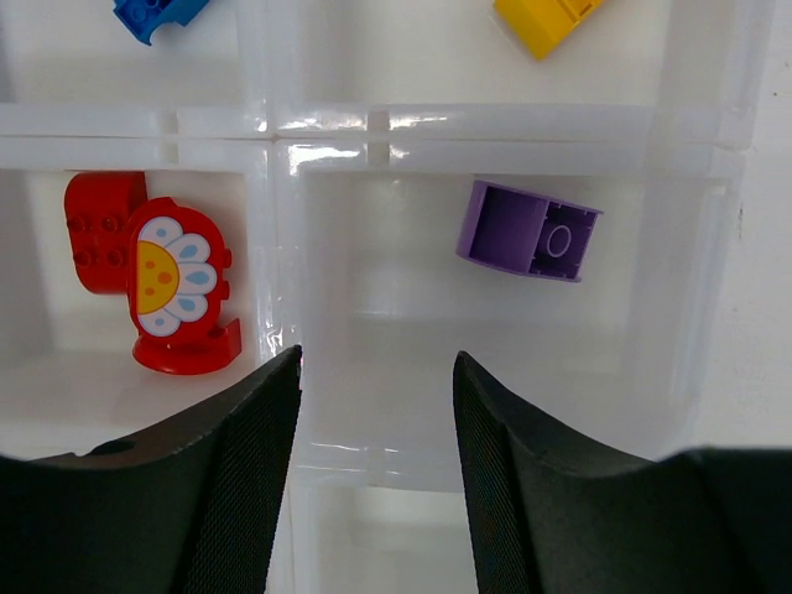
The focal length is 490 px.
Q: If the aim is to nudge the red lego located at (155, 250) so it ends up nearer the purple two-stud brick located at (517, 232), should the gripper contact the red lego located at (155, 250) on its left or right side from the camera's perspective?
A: left
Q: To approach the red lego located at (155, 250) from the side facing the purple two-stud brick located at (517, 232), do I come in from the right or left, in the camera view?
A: right
